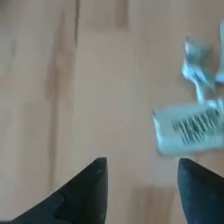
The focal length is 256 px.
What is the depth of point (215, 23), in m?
0.21
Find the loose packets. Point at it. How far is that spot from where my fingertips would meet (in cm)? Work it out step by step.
Where the fingertips would meet: pixel (144, 169), depth: about 11.0 cm
Loose packets: pixel (195, 128), depth: about 18.1 cm
Forward = object depth - fingertip depth = 18.1 - 11.0 = 7.1 cm
Right of the fingertips: about 4.3 cm
Down from the fingertips: about -1.7 cm
Distance = sqrt(forward^2 + right^2 + down^2) = sqrt(7.1^2 + 4.3^2 + (-1.7)^2) = 8.5 cm
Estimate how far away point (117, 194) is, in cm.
17.7
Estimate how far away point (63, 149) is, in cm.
19.0
